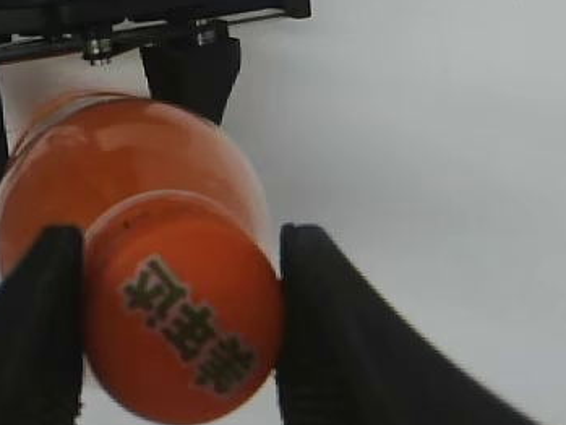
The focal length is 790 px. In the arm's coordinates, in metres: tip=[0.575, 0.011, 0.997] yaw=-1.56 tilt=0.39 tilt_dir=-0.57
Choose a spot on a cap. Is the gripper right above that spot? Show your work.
Cap: pixel (184, 323)
Spot straight below the gripper: (184, 287)
Gap right in the picture ≈ -0.004 m
Gap up in the picture ≈ 0.000 m
Picture right, in the arm's axes = (cos(yaw), sin(yaw)) = (cos(-1.56), sin(-1.56)) = (0.011, -1.000)
Picture up, in the arm's axes = (-sin(yaw), cos(yaw)) = (1.000, 0.011)
Move = gap right * picture right + gap up * picture up = -0.004 * (0.011, -1.000) + 0.000 * (1.000, 0.011) = (0.000, 0.004) m
New position = tip + move = (0.575, 0.011) + (0.000, 0.004) = (0.575, 0.015) m
Distance to move = sqrt(0.000^2 + 0.004^2) = 0.004 m
Lined up (within 0.02 m)? 0.004 < 0.02, so yes
